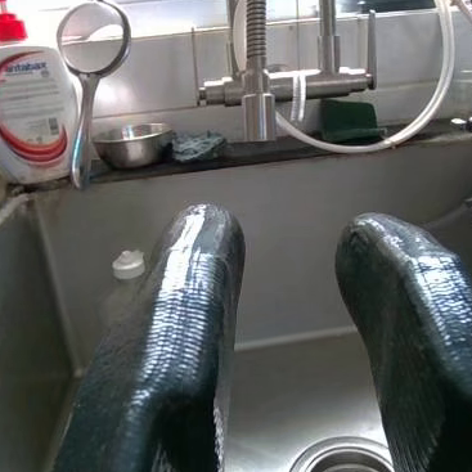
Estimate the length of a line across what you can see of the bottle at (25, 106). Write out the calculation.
Physical size ~ 15.8 cm
Opposite edges: (16, 16), (34, 182)
Size in the image = sqrt((34 - 16)**2 + (182 - 16)**2) = 167 px
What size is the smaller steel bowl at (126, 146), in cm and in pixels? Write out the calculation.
Physical size ~ 7.5 cm
Opposite edges: (96, 150), (170, 142)
Size in the image = sqrt((170 - 96)**2 + (150 - 142)**2) = 74 px
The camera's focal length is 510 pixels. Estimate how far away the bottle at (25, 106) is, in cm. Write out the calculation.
Depth = focal length * physical size / size in the image = 510 * 15.8 / 167 = 48.3 cm
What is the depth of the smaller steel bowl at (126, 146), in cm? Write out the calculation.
Depth = focal length * physical size / size in the image = 510 * 7.5 / 74 = 51.7 cm
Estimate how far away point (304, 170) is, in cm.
54.2
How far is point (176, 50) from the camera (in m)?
0.548
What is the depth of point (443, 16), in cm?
57.3
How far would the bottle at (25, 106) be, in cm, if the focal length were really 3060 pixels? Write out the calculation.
Depth = focal length * physical size / size in the image = 3060 * 15.8 / 167 = 289.5 cm
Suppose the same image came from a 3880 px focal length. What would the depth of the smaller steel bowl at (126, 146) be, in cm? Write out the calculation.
Depth = focal length * physical size / size in the image = 3880 * 7.5 / 74 = 393.2 cm
